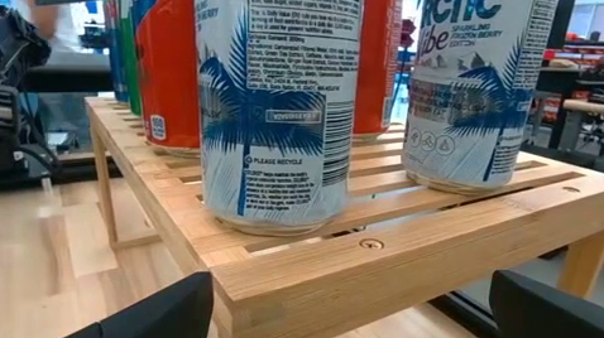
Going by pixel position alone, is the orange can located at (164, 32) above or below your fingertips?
The orange can located at (164, 32) appears above the fingertips in the image.
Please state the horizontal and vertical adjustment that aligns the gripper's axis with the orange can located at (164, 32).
That's 8.6 cm to the left and 7.0 cm up.
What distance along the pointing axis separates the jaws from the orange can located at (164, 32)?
Roughly 12.5 cm.
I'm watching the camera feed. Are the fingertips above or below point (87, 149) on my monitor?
In the picture, the fingertips are below point (87, 149).
